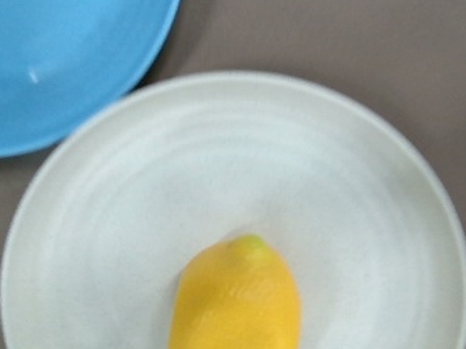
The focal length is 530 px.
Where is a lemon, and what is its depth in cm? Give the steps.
Pixel: (237, 313)
Opposite edges: (173, 319), (298, 340)
Span in pixels = √((298 - 173)² + (340 - 319)²) = 127 px
True span ≈ 5.4 cm
Depth = focal length × true span / span in pixels = 530 × 5.4 / 127 = 22.5 cm
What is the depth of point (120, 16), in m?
0.235
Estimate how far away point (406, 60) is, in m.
0.260
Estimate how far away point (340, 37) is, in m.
0.258
